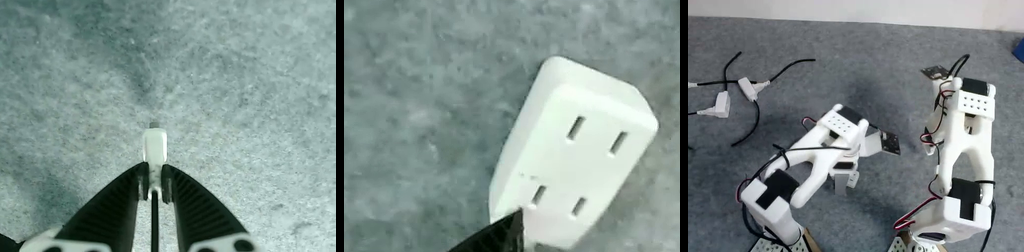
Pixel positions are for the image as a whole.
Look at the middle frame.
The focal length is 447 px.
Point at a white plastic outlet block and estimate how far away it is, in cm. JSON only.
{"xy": [574, 150], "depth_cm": 10.8}
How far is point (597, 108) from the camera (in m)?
0.10
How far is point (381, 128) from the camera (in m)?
0.12
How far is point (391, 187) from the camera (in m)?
0.13
